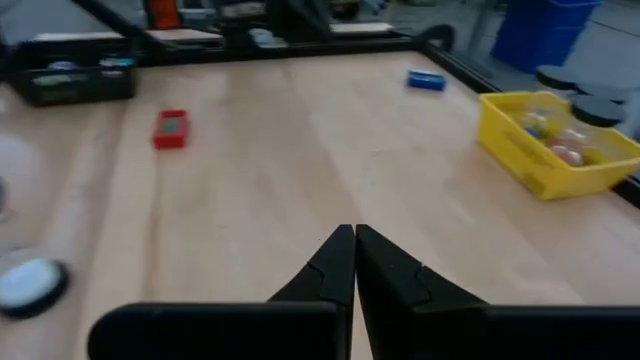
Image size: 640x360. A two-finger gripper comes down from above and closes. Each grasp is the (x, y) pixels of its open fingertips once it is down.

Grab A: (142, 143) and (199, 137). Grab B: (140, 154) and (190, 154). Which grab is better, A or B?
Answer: A

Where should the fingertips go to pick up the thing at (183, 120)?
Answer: [[149, 133], [197, 130]]

